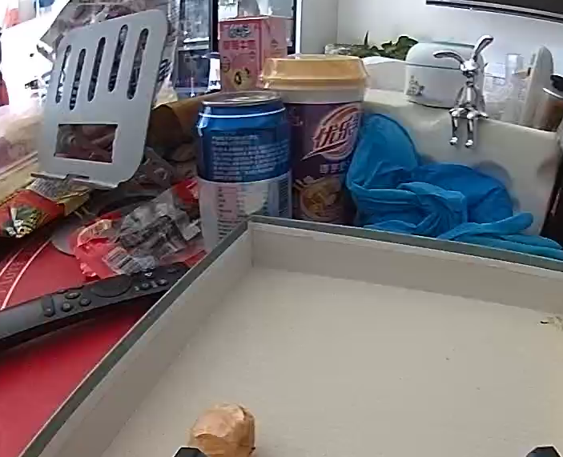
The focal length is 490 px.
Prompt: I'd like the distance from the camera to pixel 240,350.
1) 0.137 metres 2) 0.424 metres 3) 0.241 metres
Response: 3)

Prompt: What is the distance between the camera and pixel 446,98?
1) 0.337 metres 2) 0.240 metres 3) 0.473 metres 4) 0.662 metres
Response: 1)

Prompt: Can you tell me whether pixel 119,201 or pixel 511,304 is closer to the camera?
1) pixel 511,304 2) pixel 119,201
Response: 1)

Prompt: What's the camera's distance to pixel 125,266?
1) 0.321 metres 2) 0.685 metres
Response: 1)

